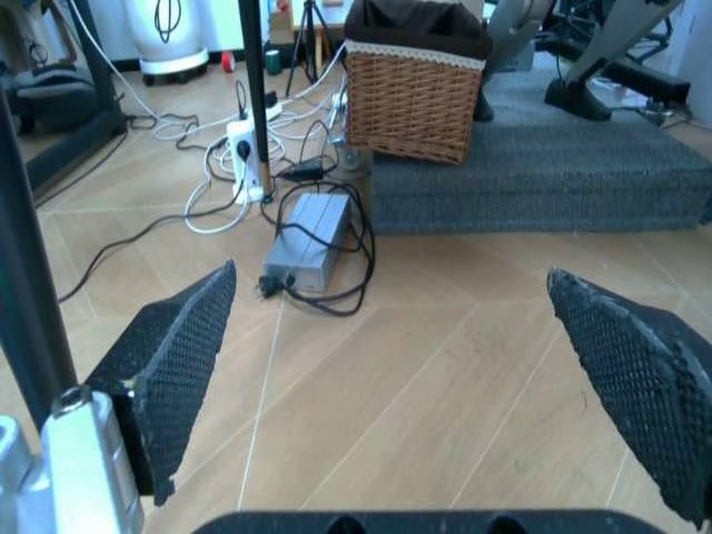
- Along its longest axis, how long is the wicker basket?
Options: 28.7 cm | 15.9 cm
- 28.7 cm
